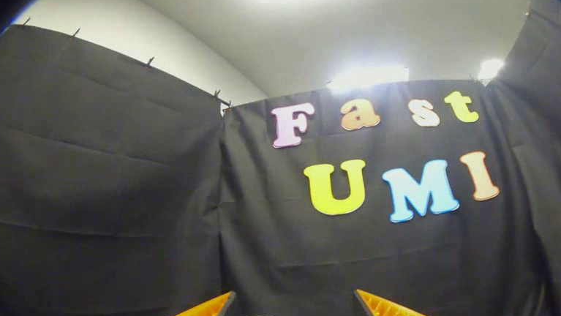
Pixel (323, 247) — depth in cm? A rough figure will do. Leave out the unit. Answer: 108
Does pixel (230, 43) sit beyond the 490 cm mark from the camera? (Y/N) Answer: N
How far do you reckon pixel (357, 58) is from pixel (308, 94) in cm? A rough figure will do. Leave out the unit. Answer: 184
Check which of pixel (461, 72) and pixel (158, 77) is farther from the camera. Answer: pixel (461, 72)
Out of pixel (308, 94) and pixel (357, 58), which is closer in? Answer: pixel (308, 94)
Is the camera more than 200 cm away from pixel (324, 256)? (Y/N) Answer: N
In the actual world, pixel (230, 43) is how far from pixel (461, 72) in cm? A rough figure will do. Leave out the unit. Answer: 342
